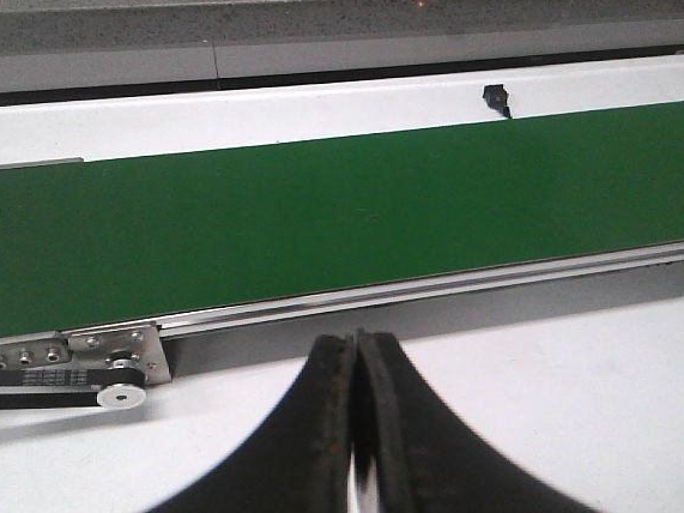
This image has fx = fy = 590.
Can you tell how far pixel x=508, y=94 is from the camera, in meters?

0.632 m.

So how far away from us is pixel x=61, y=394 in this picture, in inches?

13.9 in.

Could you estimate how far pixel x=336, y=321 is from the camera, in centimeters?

43.8 cm.

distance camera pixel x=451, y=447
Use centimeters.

7.5 cm.

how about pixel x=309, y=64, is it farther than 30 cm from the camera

Yes.

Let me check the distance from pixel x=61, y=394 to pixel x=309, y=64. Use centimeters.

41.4 cm.

